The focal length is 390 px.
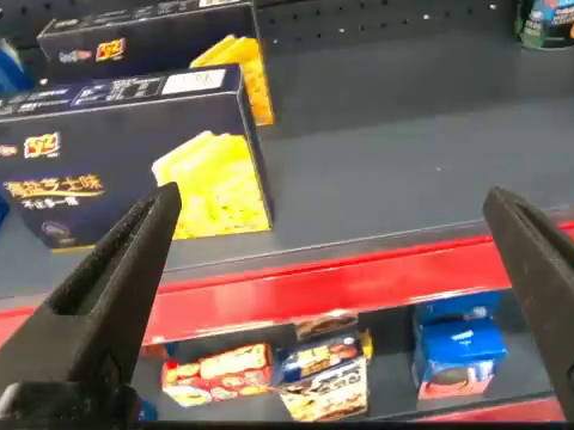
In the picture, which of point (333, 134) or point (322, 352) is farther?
point (322, 352)

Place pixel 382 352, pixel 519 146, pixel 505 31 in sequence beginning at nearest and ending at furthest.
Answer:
pixel 519 146 → pixel 505 31 → pixel 382 352

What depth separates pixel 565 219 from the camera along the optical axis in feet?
0.81

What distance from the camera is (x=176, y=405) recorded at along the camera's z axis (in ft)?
1.96

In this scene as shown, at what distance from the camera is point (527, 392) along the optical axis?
1.780 ft

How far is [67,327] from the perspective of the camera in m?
0.07

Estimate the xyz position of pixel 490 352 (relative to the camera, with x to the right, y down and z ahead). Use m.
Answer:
(0.251, 0.170, 0.467)

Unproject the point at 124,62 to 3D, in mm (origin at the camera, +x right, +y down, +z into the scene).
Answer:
(-123, -116, 303)

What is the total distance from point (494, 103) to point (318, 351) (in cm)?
33.2

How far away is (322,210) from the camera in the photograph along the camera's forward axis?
27.4 cm

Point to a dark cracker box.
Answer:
(115, 151)

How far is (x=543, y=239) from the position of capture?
0.10 meters

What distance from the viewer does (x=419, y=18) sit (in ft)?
1.38

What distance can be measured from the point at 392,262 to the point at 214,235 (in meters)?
0.12

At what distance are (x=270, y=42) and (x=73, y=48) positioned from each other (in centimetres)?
21.0

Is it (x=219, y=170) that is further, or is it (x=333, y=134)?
(x=333, y=134)

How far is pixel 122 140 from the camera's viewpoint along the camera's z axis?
21.4 cm

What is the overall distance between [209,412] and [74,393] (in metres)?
0.60
